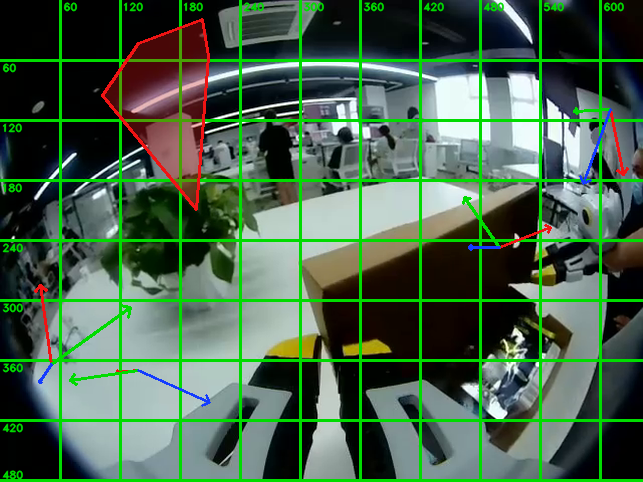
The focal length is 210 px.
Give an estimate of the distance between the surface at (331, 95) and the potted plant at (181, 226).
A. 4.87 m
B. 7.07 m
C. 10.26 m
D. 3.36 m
B
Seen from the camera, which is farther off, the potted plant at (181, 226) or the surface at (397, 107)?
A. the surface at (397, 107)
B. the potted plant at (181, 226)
A
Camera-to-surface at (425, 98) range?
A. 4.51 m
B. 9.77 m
A
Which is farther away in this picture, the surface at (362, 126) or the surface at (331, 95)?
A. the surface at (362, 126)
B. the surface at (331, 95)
B
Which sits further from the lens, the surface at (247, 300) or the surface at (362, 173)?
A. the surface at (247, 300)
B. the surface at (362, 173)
B
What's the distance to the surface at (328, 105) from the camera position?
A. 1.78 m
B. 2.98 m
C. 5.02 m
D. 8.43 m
B
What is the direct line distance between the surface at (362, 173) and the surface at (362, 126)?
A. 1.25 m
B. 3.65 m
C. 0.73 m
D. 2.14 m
A
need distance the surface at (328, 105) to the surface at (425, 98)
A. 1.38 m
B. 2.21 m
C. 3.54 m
C
